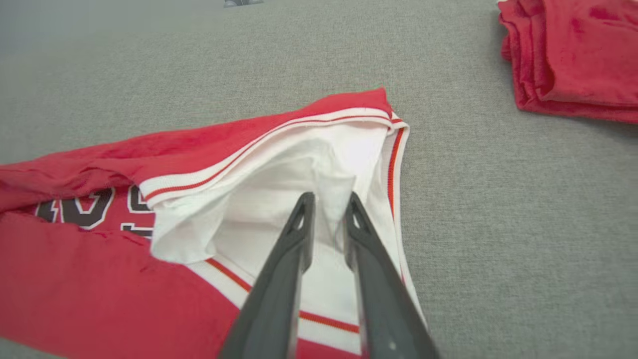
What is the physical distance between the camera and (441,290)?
13.7 centimetres

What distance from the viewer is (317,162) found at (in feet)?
0.459

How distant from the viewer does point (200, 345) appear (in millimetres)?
130

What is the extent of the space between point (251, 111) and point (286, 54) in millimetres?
76

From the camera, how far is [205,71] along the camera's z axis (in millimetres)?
245

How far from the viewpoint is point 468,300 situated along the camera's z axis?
0.134 m

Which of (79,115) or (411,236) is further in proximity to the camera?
(79,115)

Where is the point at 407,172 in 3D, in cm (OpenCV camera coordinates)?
(6.1, -0.4, 16.8)

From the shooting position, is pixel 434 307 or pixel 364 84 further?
pixel 364 84

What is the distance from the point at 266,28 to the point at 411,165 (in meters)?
0.225

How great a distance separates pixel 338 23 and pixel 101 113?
10.23 inches

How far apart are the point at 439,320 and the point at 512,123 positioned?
147 millimetres

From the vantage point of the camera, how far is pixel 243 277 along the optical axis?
14.0 cm

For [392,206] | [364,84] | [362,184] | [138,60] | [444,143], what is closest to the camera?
[362,184]

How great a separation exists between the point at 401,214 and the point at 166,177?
144 millimetres

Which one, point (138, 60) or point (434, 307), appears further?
point (138, 60)

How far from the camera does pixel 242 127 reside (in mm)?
187

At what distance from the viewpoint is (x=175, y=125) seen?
214mm

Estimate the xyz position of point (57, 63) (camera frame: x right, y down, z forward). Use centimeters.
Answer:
(-35.9, -15.9, 31.8)

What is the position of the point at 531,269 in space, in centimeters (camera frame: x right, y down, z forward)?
(12.1, 5.2, 13.6)

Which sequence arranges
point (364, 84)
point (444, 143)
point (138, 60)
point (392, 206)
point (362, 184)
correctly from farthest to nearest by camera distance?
point (138, 60)
point (364, 84)
point (444, 143)
point (392, 206)
point (362, 184)

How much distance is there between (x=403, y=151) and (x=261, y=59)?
0.167 metres

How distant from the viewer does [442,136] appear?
178 millimetres
